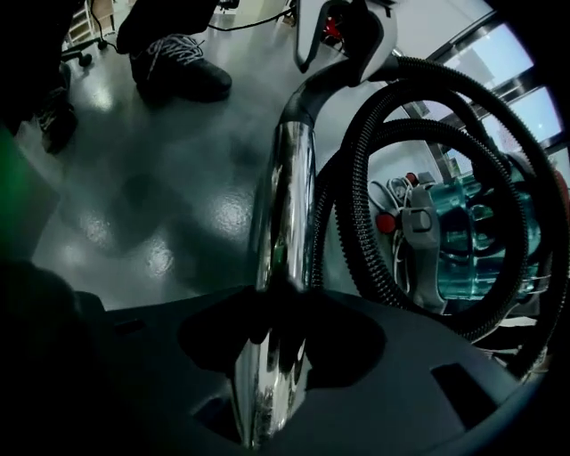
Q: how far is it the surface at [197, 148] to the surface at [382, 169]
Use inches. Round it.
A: 17 inches
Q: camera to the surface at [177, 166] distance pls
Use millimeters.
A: 152 millimeters
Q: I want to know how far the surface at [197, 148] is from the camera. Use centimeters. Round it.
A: 17 centimeters
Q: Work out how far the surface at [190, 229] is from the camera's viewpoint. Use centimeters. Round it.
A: 15 centimeters
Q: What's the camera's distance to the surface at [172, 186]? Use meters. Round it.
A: 0.15 meters
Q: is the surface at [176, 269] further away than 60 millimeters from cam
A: yep
